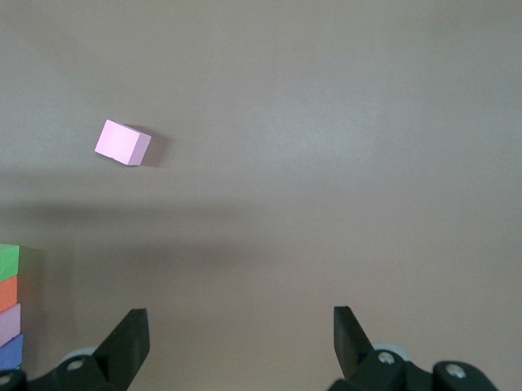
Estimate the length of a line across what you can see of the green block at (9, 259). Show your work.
Real size ~ 6.4 cm
Opposite edges: (9, 244), (9, 278)
Apparent size = 278 - 244 = 34 px
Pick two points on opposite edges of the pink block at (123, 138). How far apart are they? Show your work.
Real size ~ 6.2 cm
Opposite edges: (115, 160), (129, 127)
Apparent size = sqrt((129 - 115)**2 + (160 - 127)**2) = 36 px
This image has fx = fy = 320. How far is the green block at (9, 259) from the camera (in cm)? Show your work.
Depth = focal length * real size / apparent size = 320 * 6.4 / 34 = 60.2 cm
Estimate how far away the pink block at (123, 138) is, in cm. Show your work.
Depth = focal length * real size / apparent size = 320 * 6.2 / 36 = 55.1 cm
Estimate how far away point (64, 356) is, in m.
0.648
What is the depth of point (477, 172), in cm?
60.1
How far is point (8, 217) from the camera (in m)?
0.618
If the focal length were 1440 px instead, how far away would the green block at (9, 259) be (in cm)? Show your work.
Depth = focal length * real size / apparent size = 1440 * 6.4 / 34 = 271.1 cm
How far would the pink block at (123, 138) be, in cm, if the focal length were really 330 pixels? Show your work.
Depth = focal length * real size / apparent size = 330 * 6.2 / 36 = 56.8 cm
